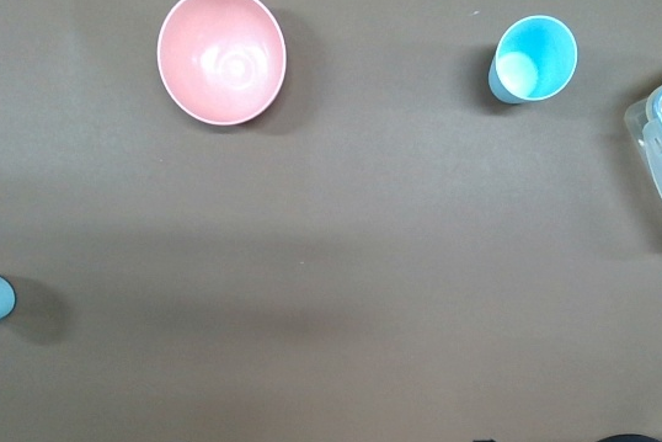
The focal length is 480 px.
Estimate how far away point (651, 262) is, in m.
0.557
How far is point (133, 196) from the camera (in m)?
0.570
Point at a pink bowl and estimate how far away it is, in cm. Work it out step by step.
Pixel: (222, 49)
Edges: (164, 84), (278, 27)
Span in the image = √((278 − 164)² + (84 − 27)²) = 127 px
True span ≈ 13.5 cm
Distance = focal length × true span ÷ span in the image = 480 × 13.5 ÷ 127 = 51.0 cm
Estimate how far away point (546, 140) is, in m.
0.537
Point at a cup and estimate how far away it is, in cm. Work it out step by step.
Pixel: (533, 63)
Edges: (532, 16), (532, 101)
Span in the image = 101 − 16 = 85 px
True span ≈ 8.5 cm
Distance = focal length × true span ÷ span in the image = 480 × 8.5 ÷ 85 = 48.0 cm
